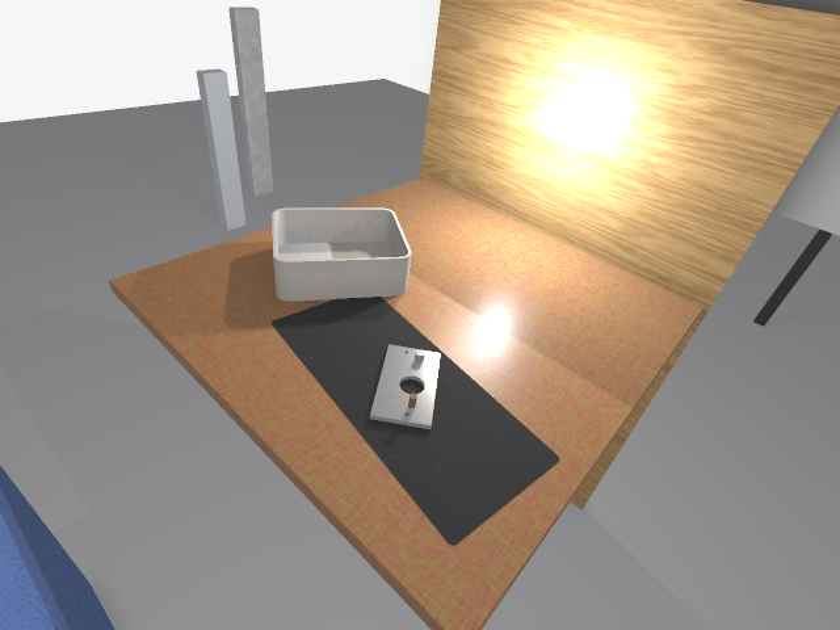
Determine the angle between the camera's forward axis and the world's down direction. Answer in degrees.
52
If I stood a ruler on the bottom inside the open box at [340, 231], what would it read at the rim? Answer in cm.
8.4
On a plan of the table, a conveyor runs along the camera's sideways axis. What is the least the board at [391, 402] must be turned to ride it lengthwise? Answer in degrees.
83
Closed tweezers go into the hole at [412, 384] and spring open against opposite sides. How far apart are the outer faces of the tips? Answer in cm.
4.1
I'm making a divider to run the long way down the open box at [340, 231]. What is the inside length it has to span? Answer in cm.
25.2
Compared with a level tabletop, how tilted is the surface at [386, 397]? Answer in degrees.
0
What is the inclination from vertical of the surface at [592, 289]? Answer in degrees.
90
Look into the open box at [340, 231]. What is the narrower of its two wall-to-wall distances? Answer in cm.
20.4
